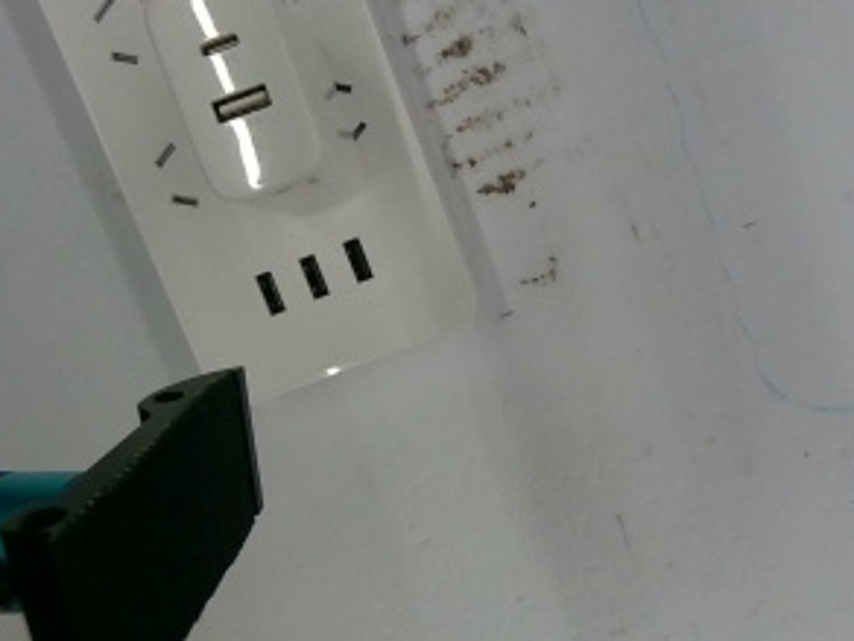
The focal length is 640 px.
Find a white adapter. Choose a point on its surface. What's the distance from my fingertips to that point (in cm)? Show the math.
Where the fingertips would meet: at (538, 387), depth ≈ 11.2 cm
White adapter: at (241, 92), depth ≈ 17.8 cm
Forward = object depth - fingertip depth = 17.8 - 11.2 = 6.6 cm
Right of the fingertips ≈ -7.8 cm
Down from the fingertips ≈ -7.9 cm
Distance = √(forward² + right² + down²) = √(6.6² + (-7.8)² + (-7.9)²) = 12.9 cm
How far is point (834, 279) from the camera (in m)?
0.217
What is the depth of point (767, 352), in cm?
22.1
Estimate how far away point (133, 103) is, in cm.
18.1
